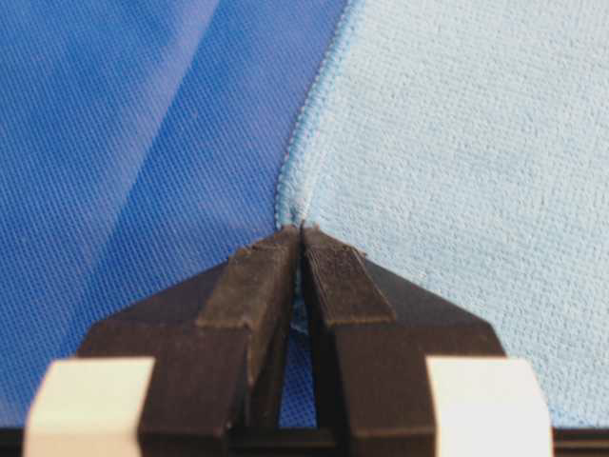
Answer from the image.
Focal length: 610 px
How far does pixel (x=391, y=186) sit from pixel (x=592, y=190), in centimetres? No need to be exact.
Roughly 5 centimetres.
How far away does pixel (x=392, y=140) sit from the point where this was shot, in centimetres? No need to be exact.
Estimated at 15 centimetres.
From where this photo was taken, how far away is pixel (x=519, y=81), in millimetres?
Pixel (x=519, y=81) sits about 148 millimetres away.
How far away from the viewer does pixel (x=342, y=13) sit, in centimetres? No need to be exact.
I'd say 16 centimetres.
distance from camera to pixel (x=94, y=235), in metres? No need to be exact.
0.15 metres.
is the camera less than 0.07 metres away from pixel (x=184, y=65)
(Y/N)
N
